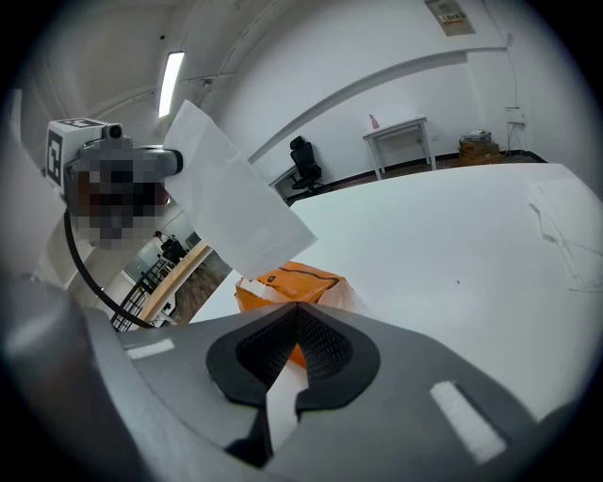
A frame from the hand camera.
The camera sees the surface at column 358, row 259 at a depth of 7 in.
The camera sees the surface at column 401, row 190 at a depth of 10 in.
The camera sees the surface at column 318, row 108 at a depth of 65 in.
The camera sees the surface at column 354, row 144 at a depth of 72 in.
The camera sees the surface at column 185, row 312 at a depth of 72 in.
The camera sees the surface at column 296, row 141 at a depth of 85 in.
